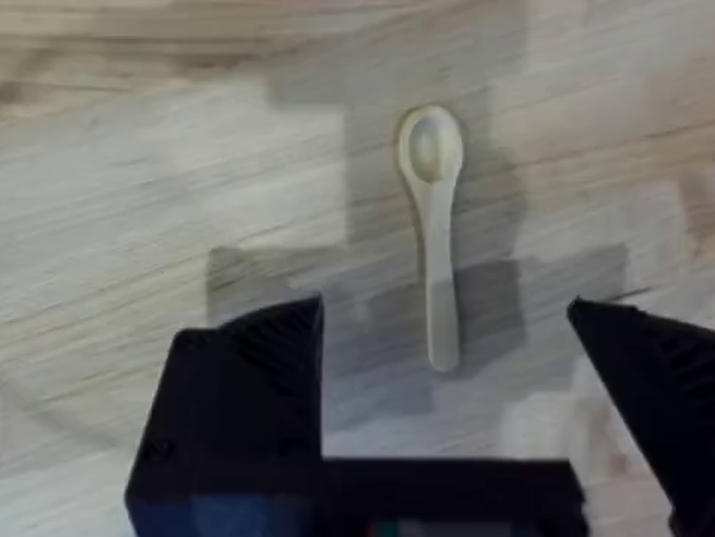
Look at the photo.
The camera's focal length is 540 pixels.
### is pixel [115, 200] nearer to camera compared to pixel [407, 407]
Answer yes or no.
yes

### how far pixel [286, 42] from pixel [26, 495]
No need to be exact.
~222 millimetres

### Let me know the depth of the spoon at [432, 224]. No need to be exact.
~227 millimetres

